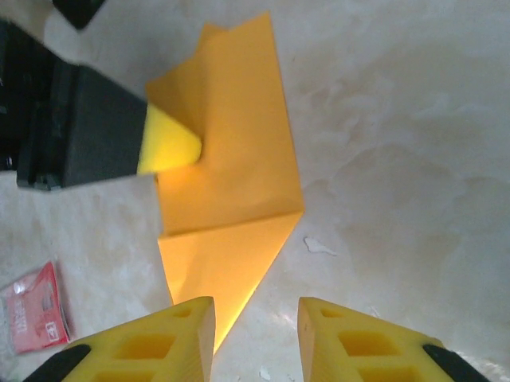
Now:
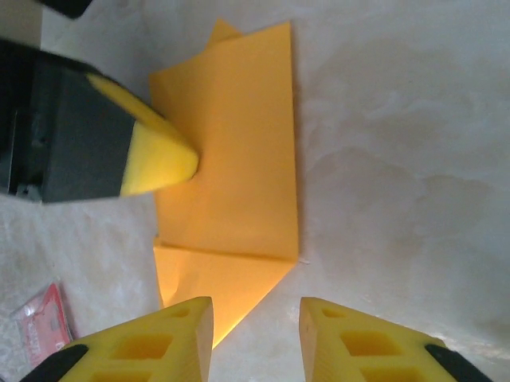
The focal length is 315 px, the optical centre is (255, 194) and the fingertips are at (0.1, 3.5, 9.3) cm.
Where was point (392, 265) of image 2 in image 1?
[424, 260]
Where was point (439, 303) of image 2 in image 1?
[471, 301]
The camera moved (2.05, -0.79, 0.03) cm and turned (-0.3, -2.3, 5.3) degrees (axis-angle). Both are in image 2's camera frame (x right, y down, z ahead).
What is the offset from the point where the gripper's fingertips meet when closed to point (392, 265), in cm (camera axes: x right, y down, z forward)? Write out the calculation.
Same point in image 1: (424, 260)
Lens distortion: small
Corrected for the turn = (424, 260) rotated by (0.3, 2.3, -5.3) degrees = (446, 243)
Disparity in x = 446 - 392 = 54 px
Pixels from centre = 446 - 255 = 191 px
Depth = (focal length * move right - pixels from centre * move ahead) / disparity = (315 * 2.05 - 191 * 0.03) / 54 = (645.75 - 5.73) / 54 = 640.02 / 54 = 11.9 cm
Right of the camera = (x - centre x) * depth / focal length = (392 - 255) * 11.9 / 315 = 5.2 cm
Down from the camera = (y - centre y) * depth / focal length = (265 - 194) * 11.9 / 315 = 2.7 cm
Offset = (right, down, depth) - fingertips = (5.2, 2.7, 11.9) - (0.1, 3.5, 9.3) = (5.1, -0.8, 2.6) cm
Would closing now pinch that exact spot? no
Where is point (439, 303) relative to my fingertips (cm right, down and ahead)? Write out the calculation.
Same point in image 1: (471, 301)
Lens distortion: small
Corrected for the turn = (471, 301) rotated by (0.3, 2.3, -5.3) degrees = (499, 281)
Disparity in x = 499 - 439 = 60 px
Pixels from centre = 499 - 255 = 244 px
Depth = (focal length * move right - pixels from centre * move ahead) / disparity = (315 * 2.05 - 244 * 0.03) / 60 = (645.75 - 7.32) / 60 = 638.43 / 60 = 10.6 cm
Right of the camera ≈ 6.3 cm
Down from the camera ≈ 3.8 cm
Offset = (right, down, depth) - fingertips = (6.3, 3.8, 10.6) - (0.1, 3.5, 9.3) = (6.2, 0.3, 1.3) cm
Would closing now pinch that exact spot? no
